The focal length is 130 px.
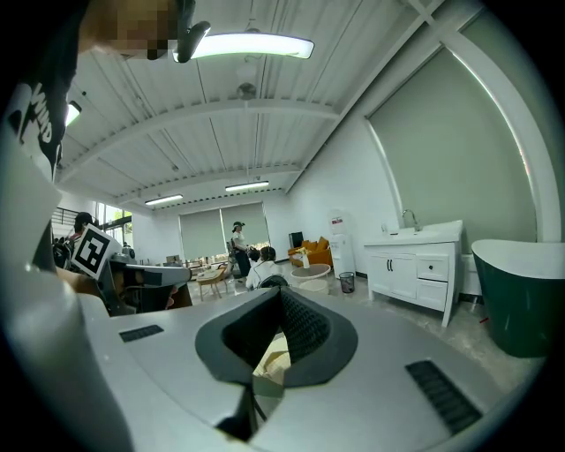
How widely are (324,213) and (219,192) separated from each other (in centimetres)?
326.3

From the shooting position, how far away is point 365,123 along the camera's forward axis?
4.958ft

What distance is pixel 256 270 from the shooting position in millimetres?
1329

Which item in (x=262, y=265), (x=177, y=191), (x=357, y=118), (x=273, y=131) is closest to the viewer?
(x=262, y=265)

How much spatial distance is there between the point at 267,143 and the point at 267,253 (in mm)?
2116

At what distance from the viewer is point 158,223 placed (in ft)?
12.338

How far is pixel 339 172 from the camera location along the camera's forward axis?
228.8cm

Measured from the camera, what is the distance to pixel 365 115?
1.471 metres

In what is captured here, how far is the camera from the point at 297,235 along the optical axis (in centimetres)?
444.5

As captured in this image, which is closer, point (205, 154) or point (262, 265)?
point (262, 265)

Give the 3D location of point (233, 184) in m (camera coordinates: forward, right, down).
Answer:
(3.769, -1.445, -1.157)

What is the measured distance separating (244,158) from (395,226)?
3.016 metres

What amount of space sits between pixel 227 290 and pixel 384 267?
3011 millimetres

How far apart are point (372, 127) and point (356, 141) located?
34.0 cm

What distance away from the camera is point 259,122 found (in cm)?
181.9

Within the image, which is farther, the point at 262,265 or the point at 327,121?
the point at 327,121

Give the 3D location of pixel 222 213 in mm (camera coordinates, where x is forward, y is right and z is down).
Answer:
(4191, -1951, -349)

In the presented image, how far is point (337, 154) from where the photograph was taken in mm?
2215

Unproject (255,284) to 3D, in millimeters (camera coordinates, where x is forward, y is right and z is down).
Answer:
(1278, -270, 620)

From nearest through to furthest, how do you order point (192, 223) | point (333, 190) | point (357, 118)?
point (357, 118) < point (333, 190) < point (192, 223)

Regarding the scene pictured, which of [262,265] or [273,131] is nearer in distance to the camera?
[262,265]

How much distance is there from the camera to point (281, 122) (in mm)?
1908

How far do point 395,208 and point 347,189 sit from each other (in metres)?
0.934
